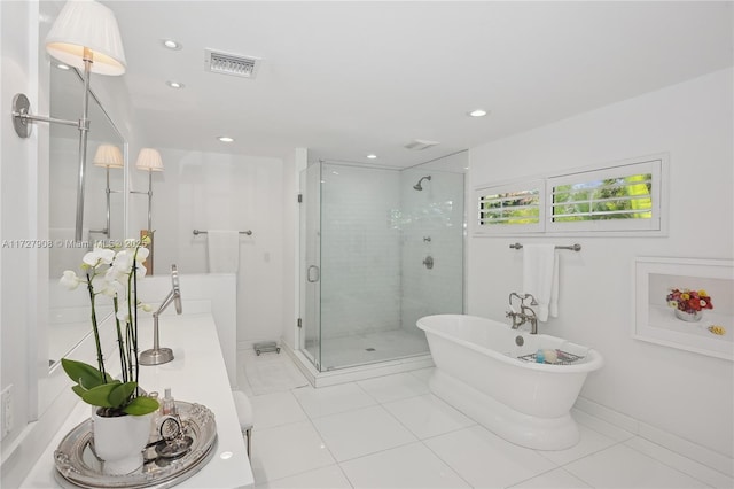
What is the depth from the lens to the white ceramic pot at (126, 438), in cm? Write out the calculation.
Edges: (124, 415), (123, 475)
Actual size parallel to the image plane ≈ 15.2 cm
Size in the image = sqrt((124 - 123)^2 + (475 - 415)^2) = 60 px
Focal length ≈ 360 px
Distance = focal length * actual size / size in the image = 360 * 15.2 / 60 = 91.2 cm
